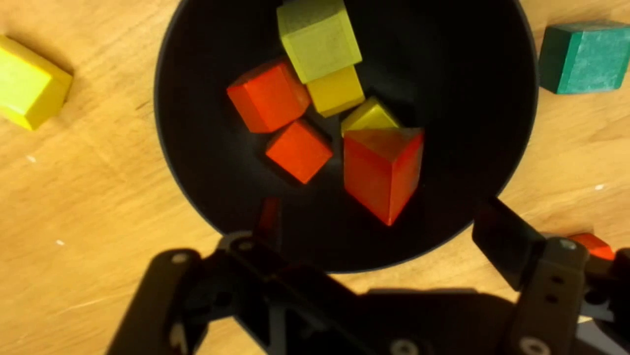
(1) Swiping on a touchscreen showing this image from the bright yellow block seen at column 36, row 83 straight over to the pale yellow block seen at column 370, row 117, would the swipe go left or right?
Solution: right
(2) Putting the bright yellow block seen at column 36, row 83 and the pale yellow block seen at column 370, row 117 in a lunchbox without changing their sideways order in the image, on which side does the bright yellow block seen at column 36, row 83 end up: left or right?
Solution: left
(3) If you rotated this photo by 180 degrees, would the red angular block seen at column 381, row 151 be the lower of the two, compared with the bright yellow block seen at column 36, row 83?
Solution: no
